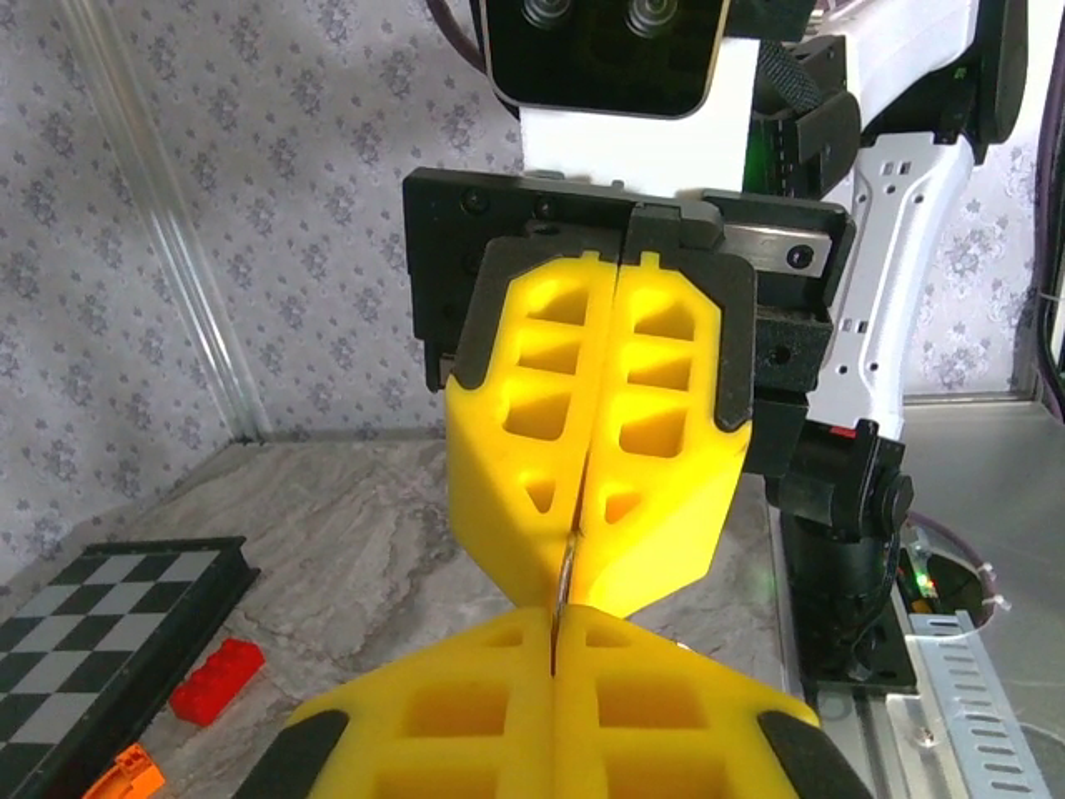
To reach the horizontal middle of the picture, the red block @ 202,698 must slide right.
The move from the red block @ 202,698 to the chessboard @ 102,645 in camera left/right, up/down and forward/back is 9.9 cm left, 2.6 cm up and 3.6 cm forward.
